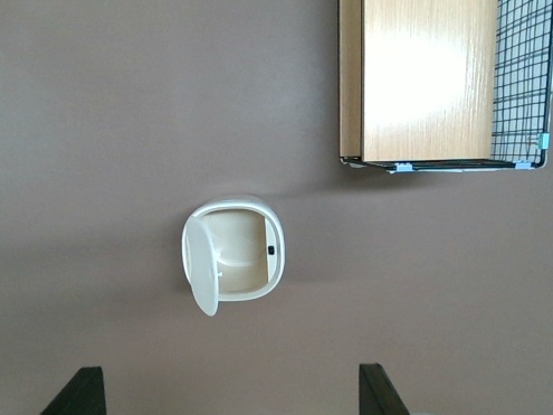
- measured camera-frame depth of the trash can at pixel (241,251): 69.3 cm.
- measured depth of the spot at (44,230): 68.3 cm.
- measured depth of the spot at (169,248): 69.5 cm.
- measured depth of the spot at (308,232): 70.0 cm.
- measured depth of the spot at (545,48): 44.4 cm.
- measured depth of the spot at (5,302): 69.6 cm.
